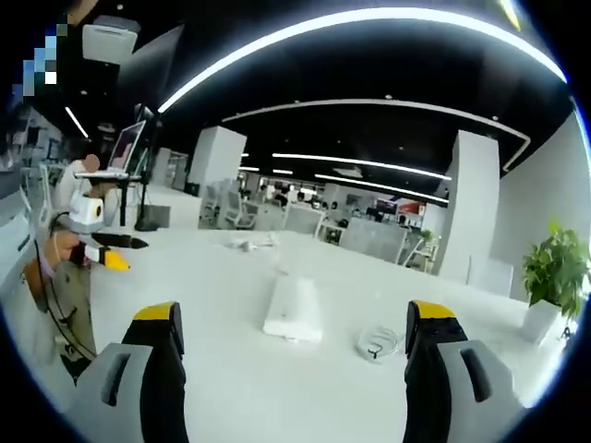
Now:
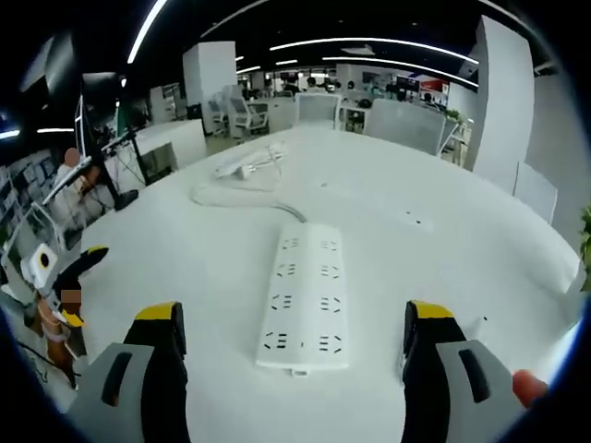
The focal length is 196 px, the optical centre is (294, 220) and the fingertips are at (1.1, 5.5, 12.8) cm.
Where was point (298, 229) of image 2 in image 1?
[290, 280]
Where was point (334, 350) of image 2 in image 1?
[315, 329]
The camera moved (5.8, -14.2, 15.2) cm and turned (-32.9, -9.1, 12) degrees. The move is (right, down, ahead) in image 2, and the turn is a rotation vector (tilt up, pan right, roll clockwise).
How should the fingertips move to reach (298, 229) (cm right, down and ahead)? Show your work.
In image 1: (290, 280)
Lens distortion: small
Corrected for the turn = (290, 280) rotated by (32.9, 9.1, -12) degrees = (322, 161)
Disparity in y = 161 - 229 = -68 px
Pixels from centre = 161 - 220 = -59 px
Depth = (focal length * move down - pixels from centre * move ahead) / disparity = (196 * (-14.2) - (-59) * 15.2) / (-68) = (-2783.2 - (-896.8)) / (-68) = -1886.4 / (-68) = 27.7 cm
Right of the camera = (x - centre x) * depth / focal length = (298 - 294) * 27.7 / 196 = 0.6 cm
Down from the camera = (y - centre y) * depth / focal length = (229 - 220) * 27.7 / 196 = 1.3 cm
From the fingertips = (right, down, depth) - fingertips = (0.6, 1.3, 27.7) - (1.1, 5.5, 12.8) = (-0.5, -4.2, 14.9) cm
Between the fingers? no
